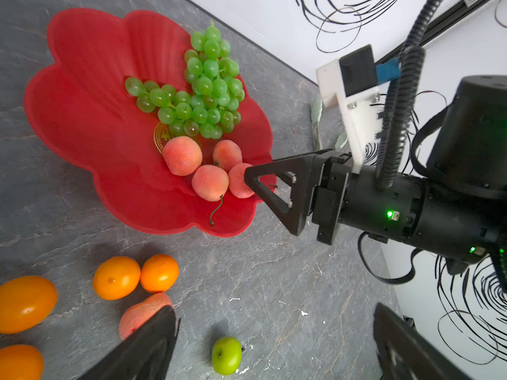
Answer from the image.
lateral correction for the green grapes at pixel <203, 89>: left
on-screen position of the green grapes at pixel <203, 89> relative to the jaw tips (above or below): above
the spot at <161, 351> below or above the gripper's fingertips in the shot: below
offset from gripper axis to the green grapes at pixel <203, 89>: 3 in left, 3 in up
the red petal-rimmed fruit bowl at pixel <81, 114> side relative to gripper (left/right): left
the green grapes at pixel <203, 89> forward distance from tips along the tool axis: 8 in
